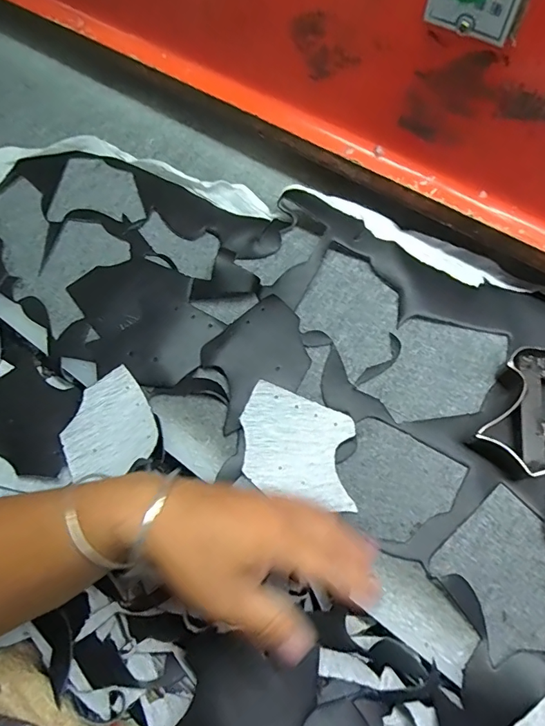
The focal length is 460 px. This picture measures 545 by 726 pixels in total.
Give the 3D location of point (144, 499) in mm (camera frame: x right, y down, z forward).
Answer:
(-74, 79, 263)

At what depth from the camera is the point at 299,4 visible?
37.4cm

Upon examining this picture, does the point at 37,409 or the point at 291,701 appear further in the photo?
the point at 37,409

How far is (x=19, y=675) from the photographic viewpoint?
1.124ft

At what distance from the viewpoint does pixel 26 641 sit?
14.46 inches

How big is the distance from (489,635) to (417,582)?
2.42 inches

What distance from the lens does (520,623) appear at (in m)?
0.350

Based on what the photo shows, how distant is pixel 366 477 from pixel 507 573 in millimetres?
130

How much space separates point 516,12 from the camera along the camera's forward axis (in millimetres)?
292

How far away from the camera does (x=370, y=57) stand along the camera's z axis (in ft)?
1.247

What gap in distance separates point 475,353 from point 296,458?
0.656 ft

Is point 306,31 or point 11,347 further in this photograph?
point 11,347

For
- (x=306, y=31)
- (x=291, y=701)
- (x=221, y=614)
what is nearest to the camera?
(x=221, y=614)

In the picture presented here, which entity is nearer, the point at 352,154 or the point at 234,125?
the point at 352,154

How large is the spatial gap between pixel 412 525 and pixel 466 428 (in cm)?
9.9

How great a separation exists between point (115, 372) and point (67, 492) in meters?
0.159

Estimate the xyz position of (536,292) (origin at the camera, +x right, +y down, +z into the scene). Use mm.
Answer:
(259, -69, 447)

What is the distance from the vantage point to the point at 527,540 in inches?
14.63

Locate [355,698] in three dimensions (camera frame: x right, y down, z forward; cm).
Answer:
(6.4, 25.7, 34.8)

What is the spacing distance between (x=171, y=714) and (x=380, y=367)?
33.0cm

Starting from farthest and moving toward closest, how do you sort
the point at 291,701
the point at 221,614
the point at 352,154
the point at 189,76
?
the point at 189,76 → the point at 352,154 → the point at 291,701 → the point at 221,614

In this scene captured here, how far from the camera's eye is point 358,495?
0.392 meters

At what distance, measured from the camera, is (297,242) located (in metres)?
0.493
